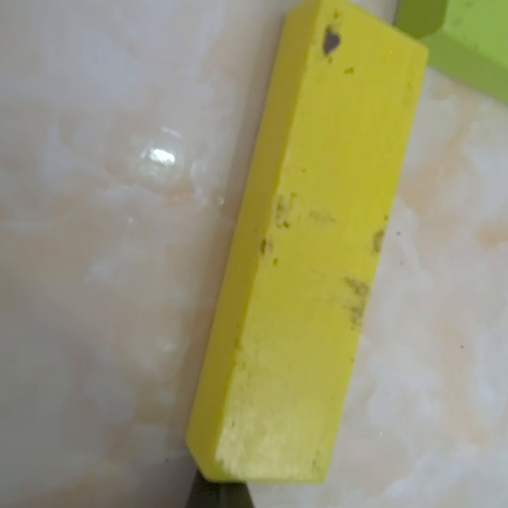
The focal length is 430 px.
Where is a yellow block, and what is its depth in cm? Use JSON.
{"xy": [349, 68], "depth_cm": 8.2}
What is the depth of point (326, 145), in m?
0.081
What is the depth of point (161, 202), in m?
0.087
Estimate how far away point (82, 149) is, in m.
0.080
